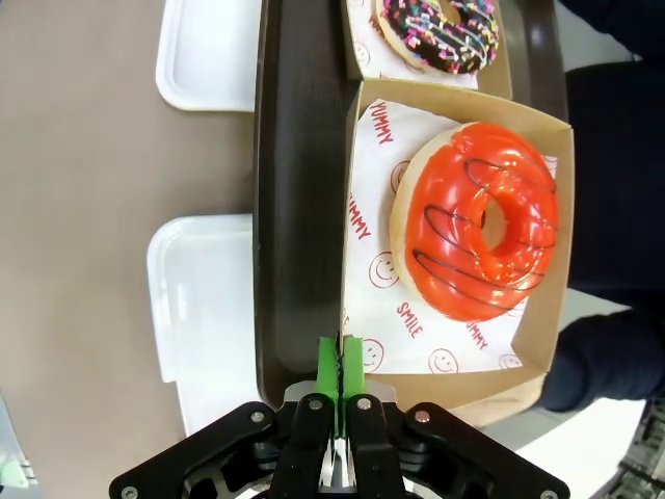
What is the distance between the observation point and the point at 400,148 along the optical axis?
0.601ft

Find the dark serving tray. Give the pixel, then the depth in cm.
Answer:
(296, 208), 20.1 cm

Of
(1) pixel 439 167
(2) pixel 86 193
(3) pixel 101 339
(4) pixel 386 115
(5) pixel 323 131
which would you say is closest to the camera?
(1) pixel 439 167

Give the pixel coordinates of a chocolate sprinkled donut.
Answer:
[436, 29]

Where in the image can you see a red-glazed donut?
(487,225)

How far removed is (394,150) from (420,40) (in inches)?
3.24

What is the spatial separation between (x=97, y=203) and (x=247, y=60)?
0.233m

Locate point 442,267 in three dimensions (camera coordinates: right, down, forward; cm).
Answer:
(5.2, 0.5, 17.4)

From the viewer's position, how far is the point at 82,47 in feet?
1.034

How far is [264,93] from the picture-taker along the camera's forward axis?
18.1cm

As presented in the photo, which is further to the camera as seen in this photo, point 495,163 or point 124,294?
point 124,294

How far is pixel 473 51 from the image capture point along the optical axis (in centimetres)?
20.6

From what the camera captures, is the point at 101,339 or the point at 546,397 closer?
the point at 546,397

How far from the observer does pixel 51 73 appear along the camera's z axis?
30.6cm

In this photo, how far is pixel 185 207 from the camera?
392 millimetres

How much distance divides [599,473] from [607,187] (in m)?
1.282

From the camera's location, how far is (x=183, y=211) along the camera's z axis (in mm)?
392

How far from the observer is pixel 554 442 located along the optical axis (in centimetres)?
78.9

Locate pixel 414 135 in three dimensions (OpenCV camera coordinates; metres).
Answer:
(0.042, -0.063, 0.184)

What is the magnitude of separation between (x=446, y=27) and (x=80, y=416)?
547 millimetres
